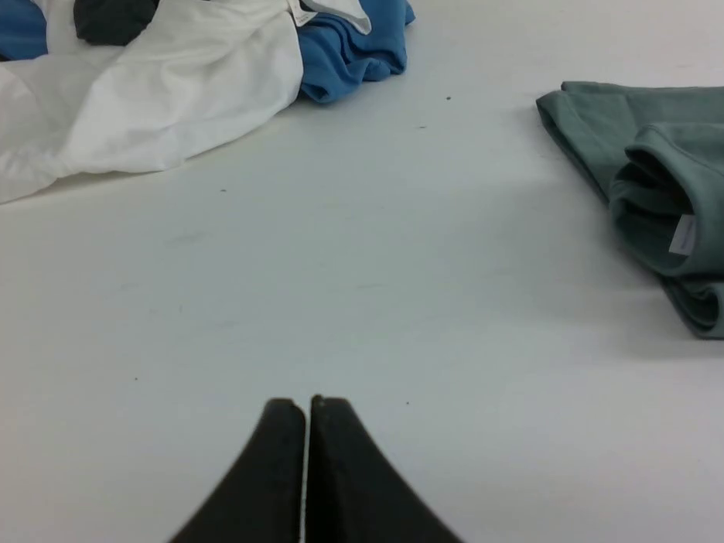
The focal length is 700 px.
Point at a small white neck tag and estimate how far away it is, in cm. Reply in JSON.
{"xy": [682, 242], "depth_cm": 31.7}
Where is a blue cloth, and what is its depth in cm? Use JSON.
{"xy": [349, 56], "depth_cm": 51.5}
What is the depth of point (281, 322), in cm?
32.4
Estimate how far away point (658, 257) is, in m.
0.325
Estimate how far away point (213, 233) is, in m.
0.382
